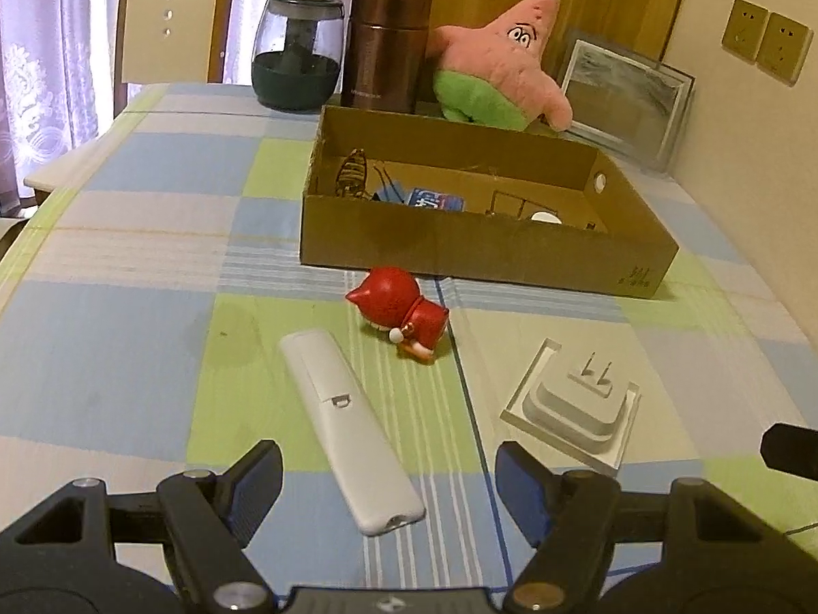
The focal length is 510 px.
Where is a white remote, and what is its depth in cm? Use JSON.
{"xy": [383, 501], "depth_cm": 26.1}
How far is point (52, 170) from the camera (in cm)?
106.7
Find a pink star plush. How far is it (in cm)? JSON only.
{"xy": [489, 79], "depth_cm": 61.9}
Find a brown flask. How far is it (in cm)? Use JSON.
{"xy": [390, 17], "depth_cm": 57.5}
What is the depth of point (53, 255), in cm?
36.2
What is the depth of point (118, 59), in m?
1.170
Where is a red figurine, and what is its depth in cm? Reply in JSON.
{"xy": [390, 301], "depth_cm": 34.3}
